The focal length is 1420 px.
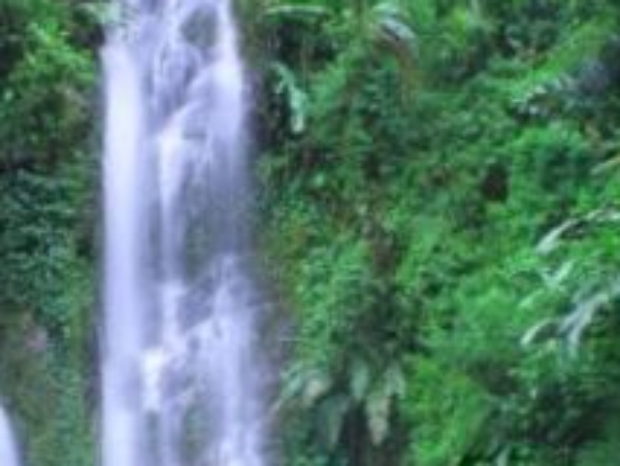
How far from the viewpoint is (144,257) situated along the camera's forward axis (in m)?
18.1

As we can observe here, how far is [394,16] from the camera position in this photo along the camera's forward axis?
18.0 meters

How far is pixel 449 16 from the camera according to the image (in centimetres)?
1777

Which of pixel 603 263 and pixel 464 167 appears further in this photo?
pixel 464 167

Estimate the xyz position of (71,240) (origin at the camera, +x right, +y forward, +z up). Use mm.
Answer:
(-3042, 17895, -92)

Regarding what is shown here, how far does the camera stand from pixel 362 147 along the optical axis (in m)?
17.5

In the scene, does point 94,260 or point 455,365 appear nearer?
point 455,365

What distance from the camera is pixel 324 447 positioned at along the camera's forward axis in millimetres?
15756

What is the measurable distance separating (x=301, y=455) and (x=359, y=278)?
214 centimetres

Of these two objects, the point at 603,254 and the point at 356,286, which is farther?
the point at 356,286

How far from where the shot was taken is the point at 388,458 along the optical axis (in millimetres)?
15375

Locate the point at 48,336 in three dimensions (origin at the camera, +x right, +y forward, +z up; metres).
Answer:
(-3.24, 17.35, -1.28)

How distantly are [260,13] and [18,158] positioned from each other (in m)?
4.02

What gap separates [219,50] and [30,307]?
15.7 feet

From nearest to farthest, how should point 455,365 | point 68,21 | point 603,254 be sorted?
point 603,254, point 455,365, point 68,21

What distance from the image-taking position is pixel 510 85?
16510 millimetres

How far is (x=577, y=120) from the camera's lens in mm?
15396

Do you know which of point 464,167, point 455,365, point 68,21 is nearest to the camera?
point 455,365

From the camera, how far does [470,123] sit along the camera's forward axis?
55.7 ft

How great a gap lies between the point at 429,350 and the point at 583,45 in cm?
352

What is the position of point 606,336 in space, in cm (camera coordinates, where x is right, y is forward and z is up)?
(260, 1261, -91)

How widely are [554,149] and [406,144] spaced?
2.62 meters

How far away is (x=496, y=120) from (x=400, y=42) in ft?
6.44
